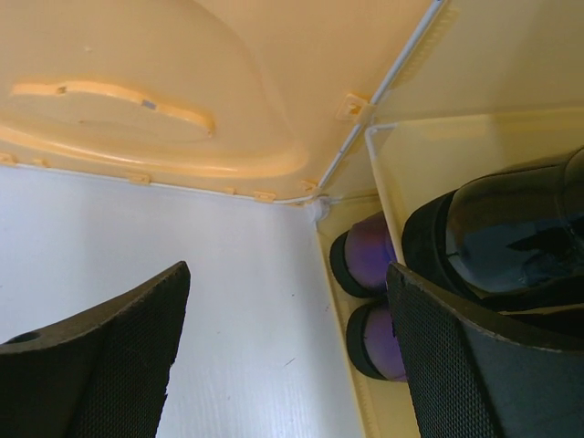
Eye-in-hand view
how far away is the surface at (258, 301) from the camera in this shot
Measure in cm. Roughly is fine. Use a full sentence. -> The range from the camera to the surface at (258, 301) is 35 centimeters.
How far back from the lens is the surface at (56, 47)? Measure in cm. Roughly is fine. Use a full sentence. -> The estimated depth of the surface at (56, 47) from the camera is 20 centimeters.
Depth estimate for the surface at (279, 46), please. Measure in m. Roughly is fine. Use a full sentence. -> From where the picture was taken, the surface at (279, 46) is about 0.18 meters away.
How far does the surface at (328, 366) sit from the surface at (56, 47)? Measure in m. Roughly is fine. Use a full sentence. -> Taking depth into account, the surface at (56, 47) and the surface at (328, 366) are 0.33 meters apart.
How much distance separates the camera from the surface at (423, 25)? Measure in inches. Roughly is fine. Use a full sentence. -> In camera coordinates, the surface at (423, 25) has a depth of 6 inches.
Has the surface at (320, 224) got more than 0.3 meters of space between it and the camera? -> Yes
